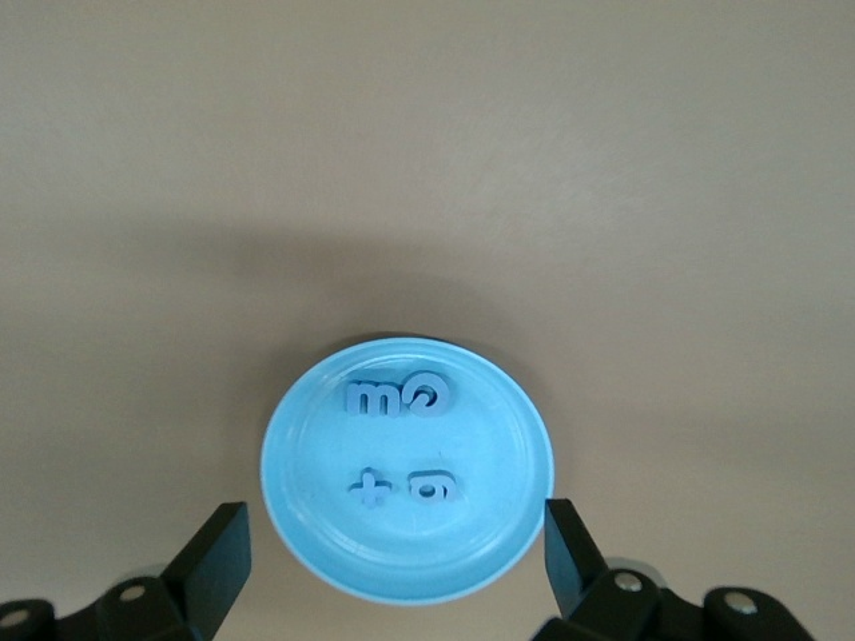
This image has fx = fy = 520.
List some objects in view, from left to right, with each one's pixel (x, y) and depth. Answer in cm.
1. blue toy letter: [373, 397]; 34.7 cm
2. blue plastic plate: [397, 470]; 36.4 cm
3. blue toy letter: [426, 394]; 34.7 cm
4. blue toy letter: [433, 486]; 36.1 cm

